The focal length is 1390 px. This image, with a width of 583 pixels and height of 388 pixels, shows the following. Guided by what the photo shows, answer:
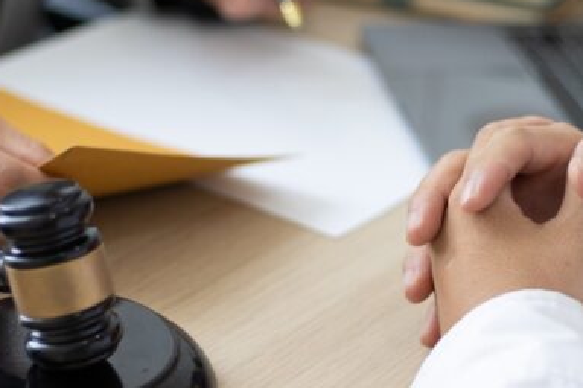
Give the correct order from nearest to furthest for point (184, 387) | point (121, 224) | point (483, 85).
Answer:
point (184, 387), point (121, 224), point (483, 85)

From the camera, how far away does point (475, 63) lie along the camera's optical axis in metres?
1.26

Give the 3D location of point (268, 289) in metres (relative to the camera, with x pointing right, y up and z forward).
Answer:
(-0.01, -0.06, 0.89)

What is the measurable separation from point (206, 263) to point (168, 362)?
174 millimetres

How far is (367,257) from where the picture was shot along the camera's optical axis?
36.9 inches

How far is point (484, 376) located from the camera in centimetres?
68

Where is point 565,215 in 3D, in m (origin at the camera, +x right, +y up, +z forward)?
(0.16, -0.01, 0.80)

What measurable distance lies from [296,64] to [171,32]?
14cm

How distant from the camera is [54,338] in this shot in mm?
734

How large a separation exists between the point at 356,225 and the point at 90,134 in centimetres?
20

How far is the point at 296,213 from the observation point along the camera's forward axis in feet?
3.26

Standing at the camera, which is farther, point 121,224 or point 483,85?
point 483,85

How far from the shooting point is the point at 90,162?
895 millimetres

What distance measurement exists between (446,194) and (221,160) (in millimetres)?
202

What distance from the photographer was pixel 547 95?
1.20 m

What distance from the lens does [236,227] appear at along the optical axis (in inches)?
38.3

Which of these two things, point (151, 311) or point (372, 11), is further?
point (372, 11)

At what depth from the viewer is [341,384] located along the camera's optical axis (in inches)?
31.2

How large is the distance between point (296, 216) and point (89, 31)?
1.41 feet

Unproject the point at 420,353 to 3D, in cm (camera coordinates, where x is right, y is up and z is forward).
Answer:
(8, -9, 82)

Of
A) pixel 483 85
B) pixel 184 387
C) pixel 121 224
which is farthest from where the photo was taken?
pixel 483 85

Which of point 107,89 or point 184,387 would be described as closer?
point 184,387

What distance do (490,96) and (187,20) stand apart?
1.13 feet
